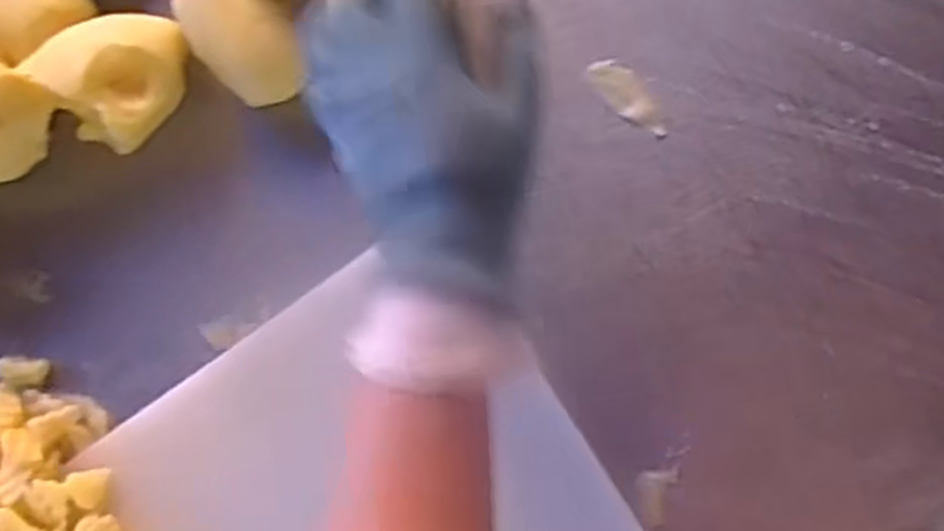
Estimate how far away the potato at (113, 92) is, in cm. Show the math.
Edge pixels: (76, 130), (180, 30)
Physical size ≈ 7.6 cm
Size in pixels = √((180 − 76)² + (130 − 30)²) = 144 px
Focal length ≈ 880 px
Distance = focal length × physical size ÷ size in pixels = 880 × 7.6 ÷ 144 = 46.4 cm
